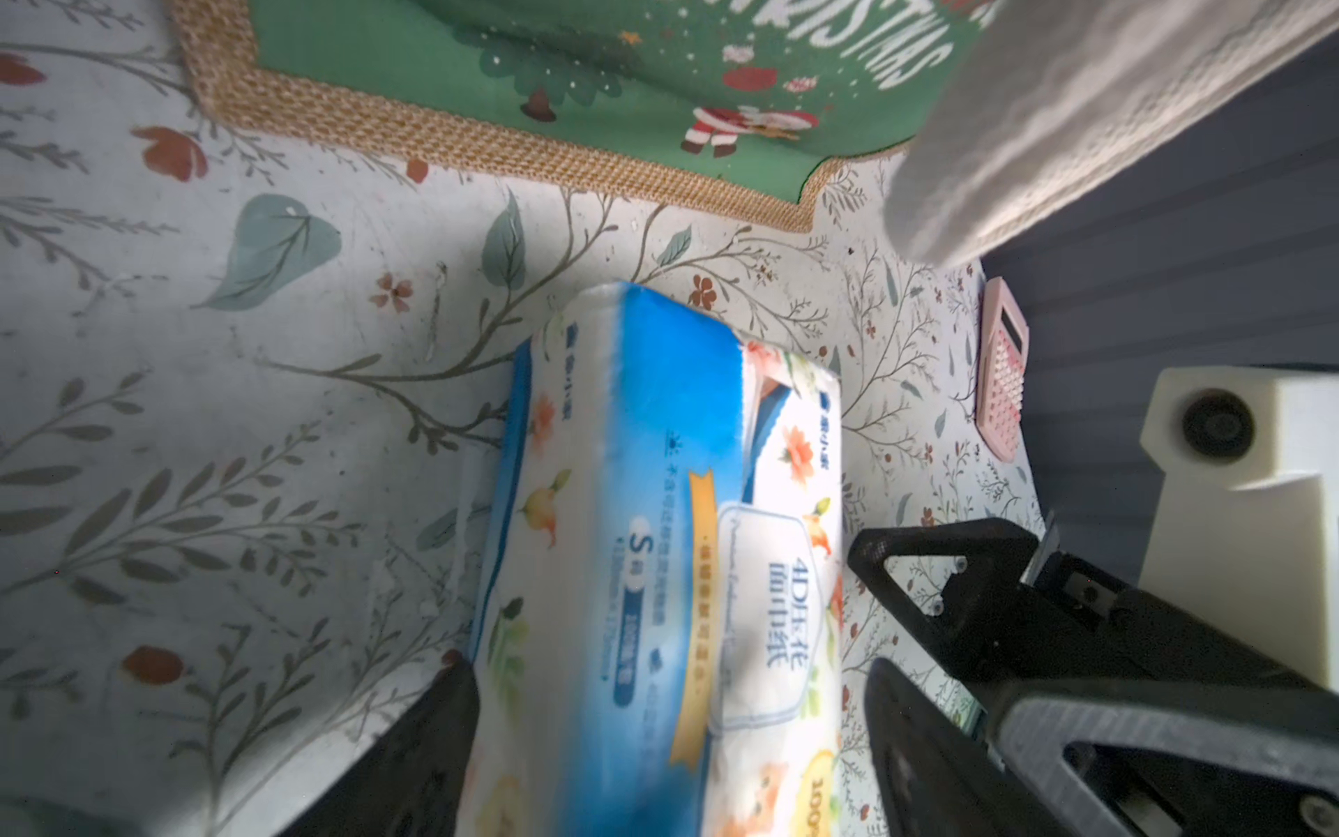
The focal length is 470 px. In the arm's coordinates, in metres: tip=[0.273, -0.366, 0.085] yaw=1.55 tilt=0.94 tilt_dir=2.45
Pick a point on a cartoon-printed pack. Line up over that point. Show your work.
Cartoon-printed pack: pixel (657, 617)
Where the gripper would land: (669, 683)
Offset right in the image ≈ -0.008 m
Offset up in the image ≈ 0.014 m
Image right, in the arm's axes = (cos(yaw), sin(yaw)) = (cos(1.55), sin(1.55)) = (0.021, 1.000)
Image up, in the arm's axes = (-sin(yaw), cos(yaw)) = (-1.000, 0.021)
Move = offset right × image right + offset up × image up = -0.008 × (0.021, 1.000) + 0.014 × (-1.000, 0.021) = (-0.014, -0.008) m
New position = tip + move = (0.273, -0.366) + (-0.014, -0.008) = (0.259, -0.374) m
Distance to move = √((-0.014)² + (-0.008)²) = 0.016 m
Already lined up (within 0.02 m)? 0.016 < 0.02, so yes
